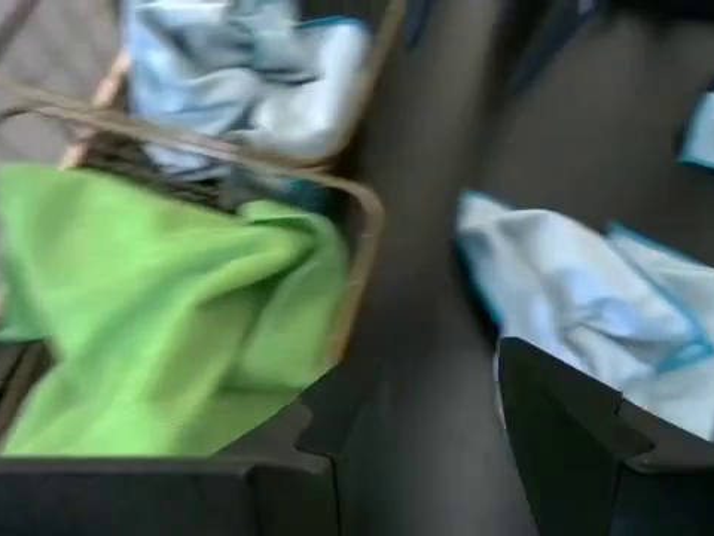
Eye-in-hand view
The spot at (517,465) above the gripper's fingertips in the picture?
no
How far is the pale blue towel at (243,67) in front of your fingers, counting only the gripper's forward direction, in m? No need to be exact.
0.30 meters
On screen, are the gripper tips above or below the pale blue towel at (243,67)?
below
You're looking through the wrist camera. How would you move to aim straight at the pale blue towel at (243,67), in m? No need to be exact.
0.13 meters left, 0.08 meters up
